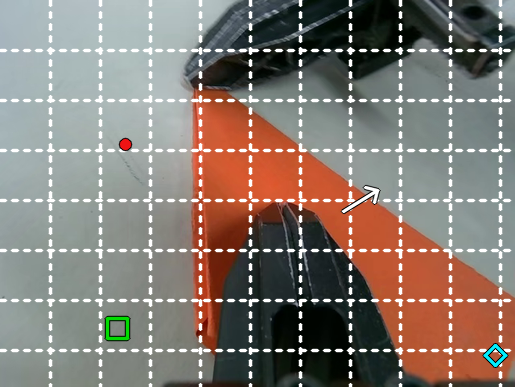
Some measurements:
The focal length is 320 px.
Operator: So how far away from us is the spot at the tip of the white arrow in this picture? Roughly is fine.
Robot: 0.12 m
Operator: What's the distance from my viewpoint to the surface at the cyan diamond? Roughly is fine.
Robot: 0.09 m
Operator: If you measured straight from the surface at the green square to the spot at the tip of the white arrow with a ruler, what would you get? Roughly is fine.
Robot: 0.10 m
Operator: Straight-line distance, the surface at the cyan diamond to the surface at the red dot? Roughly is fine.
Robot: 0.14 m
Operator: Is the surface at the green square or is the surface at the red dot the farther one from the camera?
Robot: the surface at the red dot
